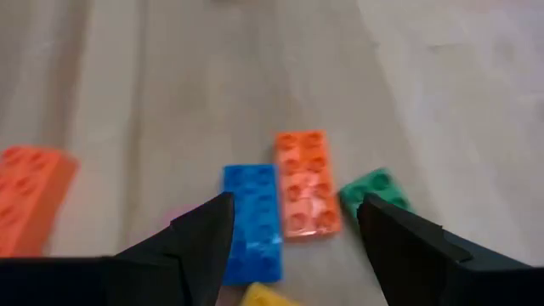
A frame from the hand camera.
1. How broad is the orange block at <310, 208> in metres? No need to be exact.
0.03
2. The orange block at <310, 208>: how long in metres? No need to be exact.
0.06
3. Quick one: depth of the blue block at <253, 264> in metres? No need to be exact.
0.14
